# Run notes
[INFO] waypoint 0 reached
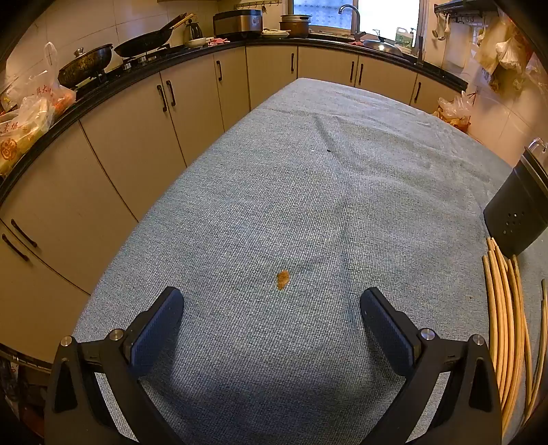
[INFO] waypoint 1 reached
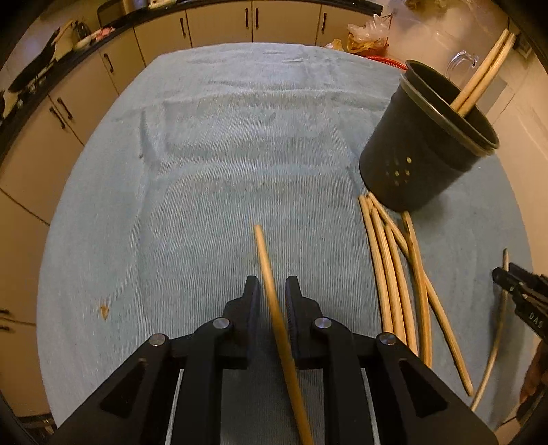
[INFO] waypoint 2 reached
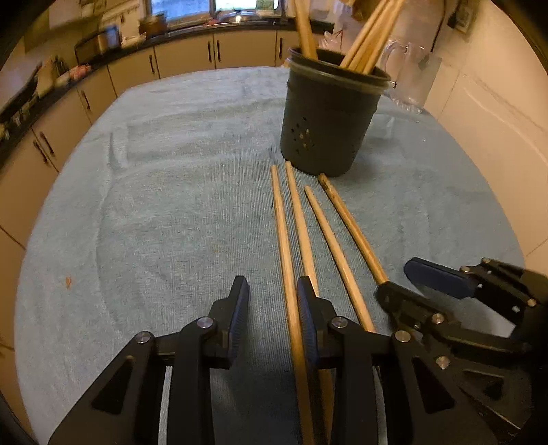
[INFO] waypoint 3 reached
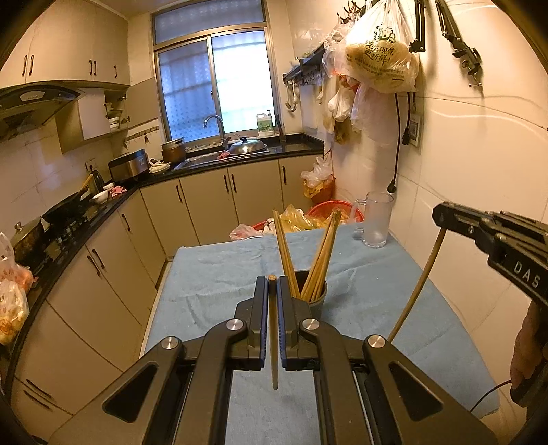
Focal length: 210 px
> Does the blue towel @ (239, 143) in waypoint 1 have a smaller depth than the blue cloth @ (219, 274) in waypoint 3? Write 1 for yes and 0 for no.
1
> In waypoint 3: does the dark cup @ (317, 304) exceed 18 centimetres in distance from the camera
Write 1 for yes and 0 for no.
1
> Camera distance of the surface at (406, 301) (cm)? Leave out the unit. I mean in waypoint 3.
39.4
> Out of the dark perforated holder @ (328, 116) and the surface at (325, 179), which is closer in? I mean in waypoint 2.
dark perforated holder @ (328, 116)
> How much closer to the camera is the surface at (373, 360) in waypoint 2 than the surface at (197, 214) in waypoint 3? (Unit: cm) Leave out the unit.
150.6
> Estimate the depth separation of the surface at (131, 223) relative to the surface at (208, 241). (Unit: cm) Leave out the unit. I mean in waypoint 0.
61.4
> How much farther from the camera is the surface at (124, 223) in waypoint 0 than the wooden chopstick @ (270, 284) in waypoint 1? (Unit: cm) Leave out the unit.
58.1
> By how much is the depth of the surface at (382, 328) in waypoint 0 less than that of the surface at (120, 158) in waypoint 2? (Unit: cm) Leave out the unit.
10.7
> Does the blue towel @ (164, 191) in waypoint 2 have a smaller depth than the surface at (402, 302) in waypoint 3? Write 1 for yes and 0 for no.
1
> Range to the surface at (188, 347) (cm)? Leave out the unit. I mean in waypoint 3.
6.8
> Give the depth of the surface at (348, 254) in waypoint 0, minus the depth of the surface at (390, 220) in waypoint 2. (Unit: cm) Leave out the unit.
-3.6
